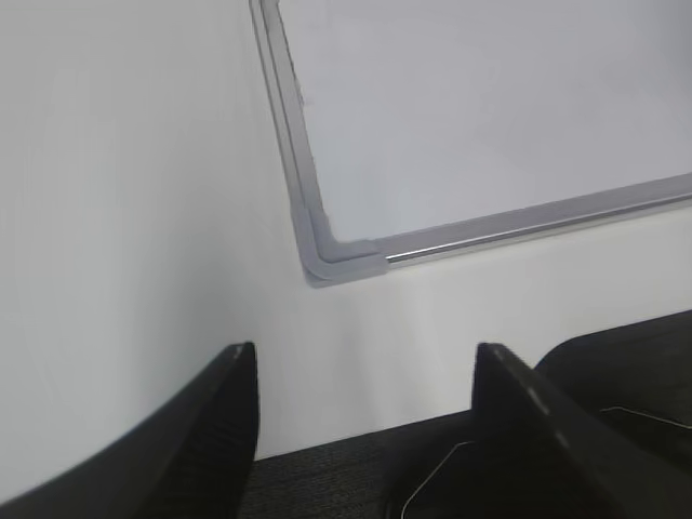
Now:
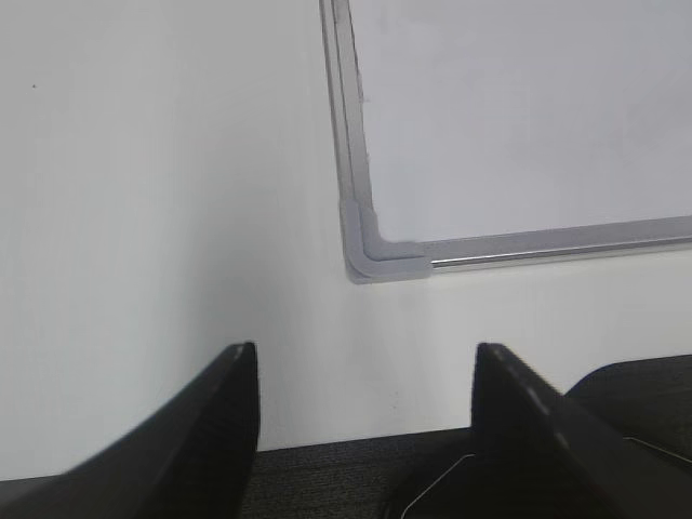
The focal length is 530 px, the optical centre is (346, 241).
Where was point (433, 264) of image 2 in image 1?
[388, 260]
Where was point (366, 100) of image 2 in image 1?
[306, 103]
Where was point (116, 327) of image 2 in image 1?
[73, 360]
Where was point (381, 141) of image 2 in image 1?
[325, 143]
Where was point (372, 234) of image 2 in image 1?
[325, 236]
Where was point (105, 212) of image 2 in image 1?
[51, 244]
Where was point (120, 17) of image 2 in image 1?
[48, 45]
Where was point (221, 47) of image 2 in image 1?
[154, 64]
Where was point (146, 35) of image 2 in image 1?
[76, 59]
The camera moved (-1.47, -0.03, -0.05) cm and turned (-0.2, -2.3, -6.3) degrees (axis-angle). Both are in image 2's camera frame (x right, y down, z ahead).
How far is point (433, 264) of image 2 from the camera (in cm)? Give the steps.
In image 1: (388, 260)
Lens distortion: small
Corrected for the turn = (388, 260) rotated by (0.2, 2.3, 6.3) degrees = (407, 264)
Disparity in x = 407 - 433 = -26 px
Pixels from centre = 407 - 346 = 61 px
Depth = (focal length * move right - pixels from centre * move ahead) / disparity = (530 * (-1.47) - 61 * (-0.05)) / (-26) = (-779.1 - (-3.05)) / (-26) = -776.05 / (-26) = 29.8 cm
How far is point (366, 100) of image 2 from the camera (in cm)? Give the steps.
In image 1: (306, 103)
Lens distortion: small
Corrected for the turn = (306, 103) rotated by (0.2, 2.3, 6.3) degrees = (343, 99)
Disparity in x = 343 - 366 = -23 px
Pixels from centre = 343 - 346 = -3 px
Depth = (focal length * move right - pixels from centre * move ahead) / disparity = (530 * (-1.47) - (-3) * (-0.05)) / (-23) = (-779.1 - 0.15) / (-23) = -779.25 / (-23) = 33.9 cm
